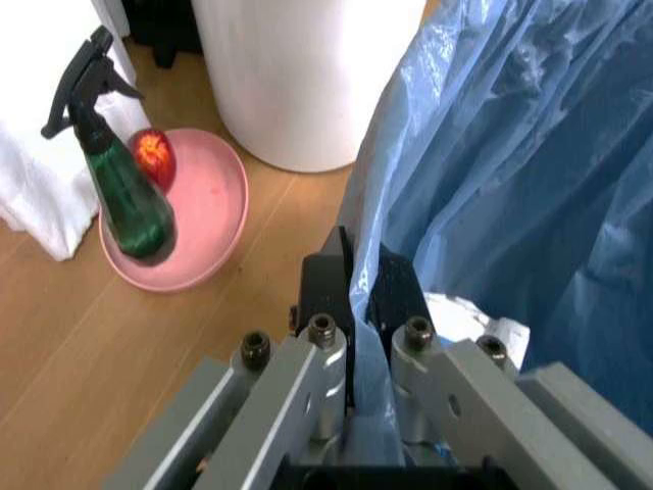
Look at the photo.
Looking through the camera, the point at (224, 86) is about 19.2 inches away.
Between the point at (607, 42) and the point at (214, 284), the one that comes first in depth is the point at (607, 42).
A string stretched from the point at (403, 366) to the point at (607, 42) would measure 6.6 inches.
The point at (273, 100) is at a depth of 18.0 inches.
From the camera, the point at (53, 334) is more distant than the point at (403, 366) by 13.3 inches.
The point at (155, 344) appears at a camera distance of 17.2 inches.
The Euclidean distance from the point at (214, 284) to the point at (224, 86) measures 8.6 inches.
